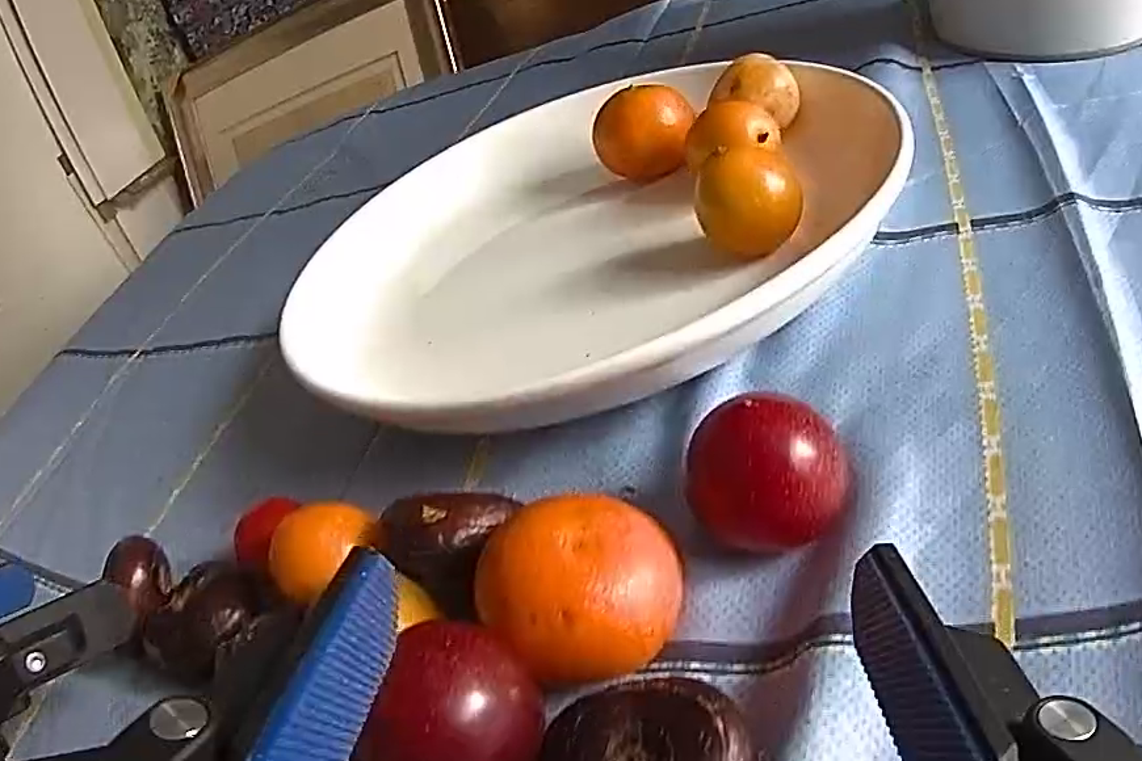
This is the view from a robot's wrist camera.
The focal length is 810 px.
**If the image is covered over from the top downward, is the smaller orange at pixel (639, 129) hidden before the red fruit at pixel (764, 454)?**
yes

**A robot computes the horizontal offset from the red fruit at pixel (764, 454) to the large orange at pixel (574, 579) in image pixels, with x increasing rightward. Is that offset positive or negative?**
negative

**Suppose the red fruit at pixel (764, 454) stays put and the large orange at pixel (574, 579) gets nudged toward it. Seen from the camera, does the large orange at pixel (574, 579) slide right or left?**
right

**If a function returns true when its first argument is farther from the camera, does `check(the smaller orange at pixel (639, 129), the red fruit at pixel (764, 454))` return true?**
yes

**Reading the image line by line, starting at the top like a page of text, which of the smaller orange at pixel (639, 129) or the large orange at pixel (574, 579) comes later?**
the large orange

**With y pointing up, when moving the mouse from the large orange at pixel (574, 579) to the red fruit at pixel (764, 454), is the vertical offset negative or positive?**
positive

